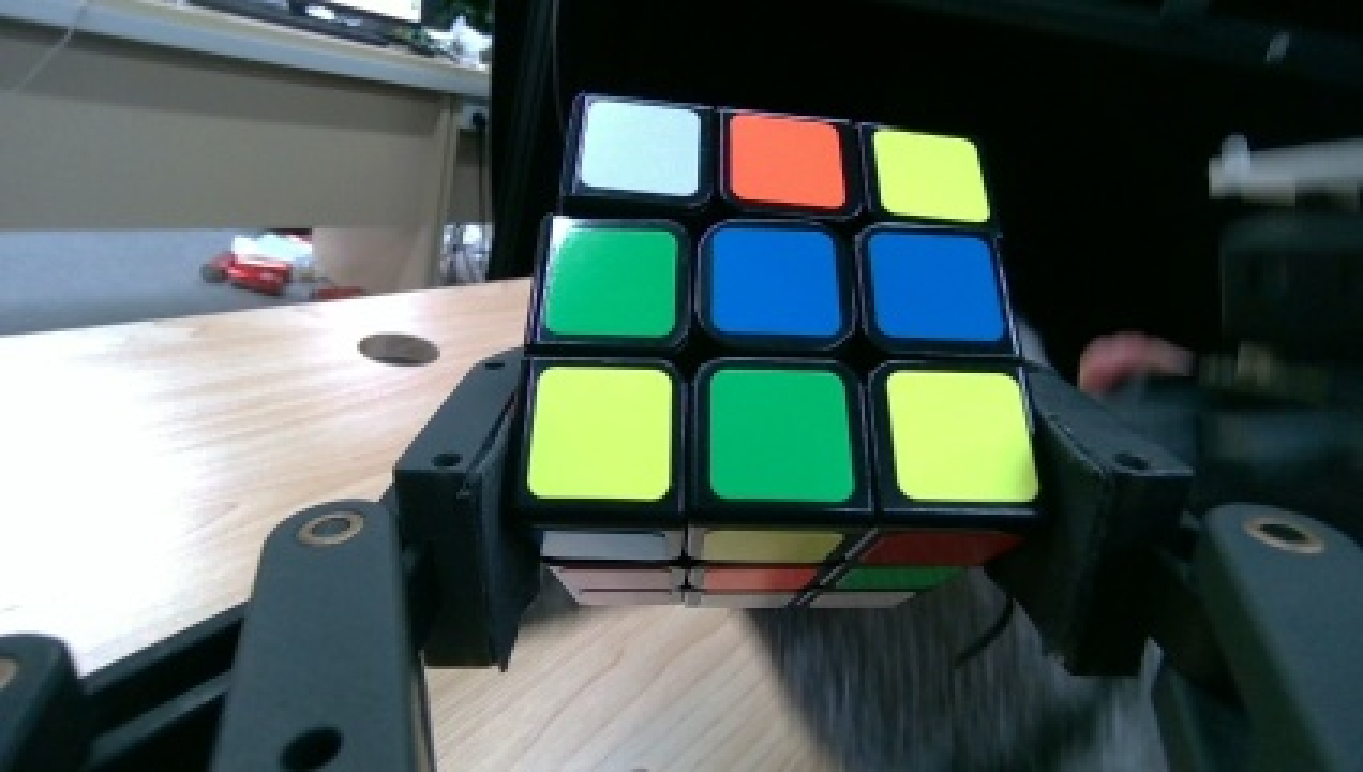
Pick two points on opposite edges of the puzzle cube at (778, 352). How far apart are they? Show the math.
Real size: about 6.1 cm
Endpoints: (528, 347), (1016, 358)
Apparent size = sqrt((1016 - 528)^2 + (358 - 347)^2) = 488 px
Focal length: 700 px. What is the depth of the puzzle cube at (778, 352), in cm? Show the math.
Distance = focal length * real size / apparent size = 700 * 6.1 / 488 = 8.8 cm
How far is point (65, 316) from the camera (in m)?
1.538
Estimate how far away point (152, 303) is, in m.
1.711
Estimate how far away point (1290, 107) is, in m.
0.868
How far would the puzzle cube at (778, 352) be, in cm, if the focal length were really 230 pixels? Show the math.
Distance = focal length * real size / apparent size = 230 * 6.1 / 488 = 2.9 cm
